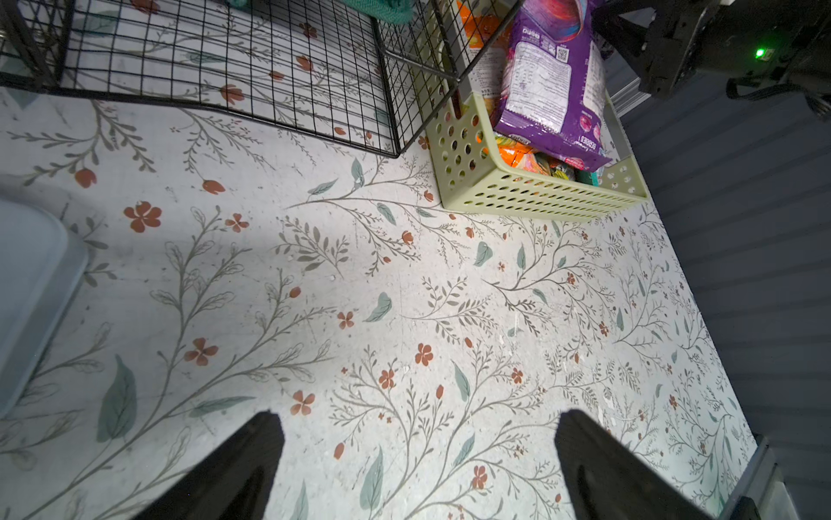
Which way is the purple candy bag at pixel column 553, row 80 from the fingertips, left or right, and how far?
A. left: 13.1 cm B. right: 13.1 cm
B
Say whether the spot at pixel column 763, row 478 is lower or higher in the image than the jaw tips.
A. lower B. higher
A
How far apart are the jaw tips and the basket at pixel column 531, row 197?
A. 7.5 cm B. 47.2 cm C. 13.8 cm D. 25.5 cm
D
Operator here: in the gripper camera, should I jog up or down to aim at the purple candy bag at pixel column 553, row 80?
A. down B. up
B
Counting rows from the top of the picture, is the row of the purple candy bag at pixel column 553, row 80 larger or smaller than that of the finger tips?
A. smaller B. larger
A
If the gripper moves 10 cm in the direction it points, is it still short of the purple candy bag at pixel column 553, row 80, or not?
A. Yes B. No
A
